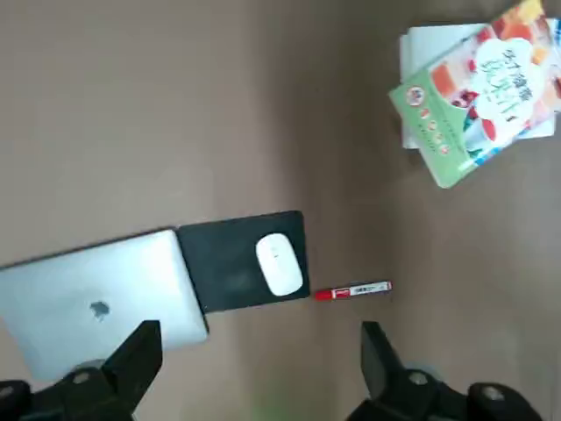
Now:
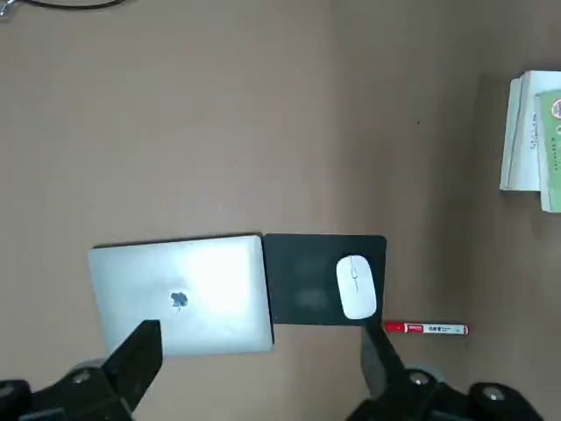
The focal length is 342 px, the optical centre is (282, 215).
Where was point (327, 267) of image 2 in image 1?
[247, 250]
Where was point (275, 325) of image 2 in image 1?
[207, 315]
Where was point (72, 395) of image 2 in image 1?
on the gripper
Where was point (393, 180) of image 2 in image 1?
[299, 153]
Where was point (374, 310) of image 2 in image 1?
[301, 284]
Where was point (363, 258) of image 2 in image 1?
[282, 235]
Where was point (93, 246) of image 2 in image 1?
out of view
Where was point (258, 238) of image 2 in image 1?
[171, 232]
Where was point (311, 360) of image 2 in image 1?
[249, 341]
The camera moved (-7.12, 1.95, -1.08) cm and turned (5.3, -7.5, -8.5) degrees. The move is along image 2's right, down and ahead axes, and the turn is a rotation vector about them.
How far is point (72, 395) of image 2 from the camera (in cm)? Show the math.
Match in image 1: it moves with the camera, so can't triangulate
Estimated depth ≈ 8.8 cm
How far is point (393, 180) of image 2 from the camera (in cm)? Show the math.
Match in image 1: (299, 153)
Lens distortion: small
Without the rotation = (299, 153) rotated by (-5.3, 7.5, 8.5) degrees = (351, 191)
Shift in x = 351 − 393 = -42 px
Pixels from centre = 351 − 282 = 69 px
Depth = (focal length × move right − pixels from centre × move ahead) / shift = (342 × (-7.12) − 69 × (-1.08)) / (-42) = (-2435.04 − (-74.52)) / (-42) = -2360.52 / (-42) = 56.2 cm
